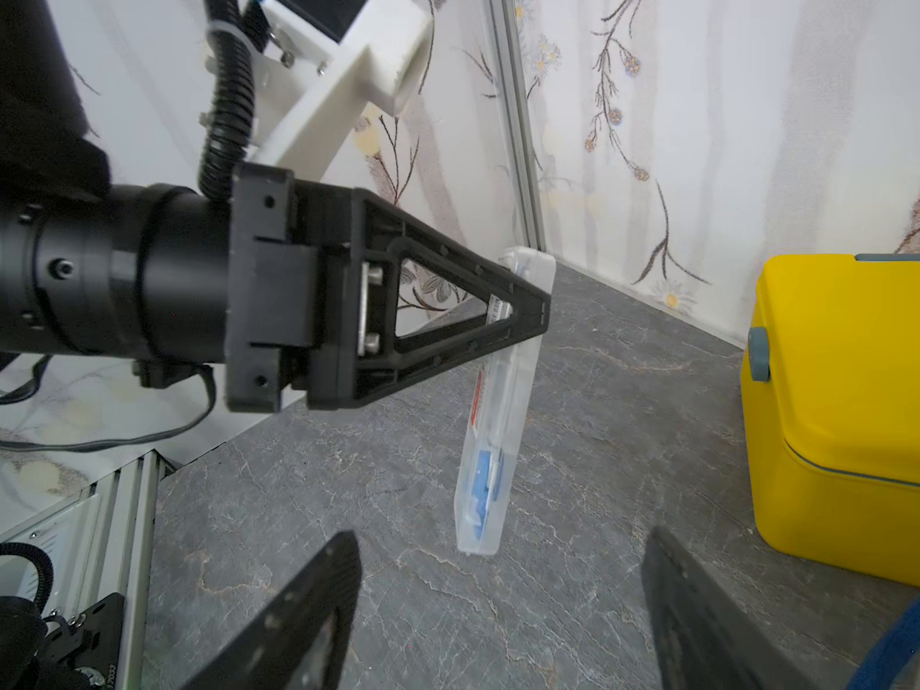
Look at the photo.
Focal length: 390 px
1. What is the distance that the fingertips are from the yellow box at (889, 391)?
12.2 in
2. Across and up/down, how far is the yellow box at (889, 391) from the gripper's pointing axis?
right: 10.3 in; down: 2.3 in
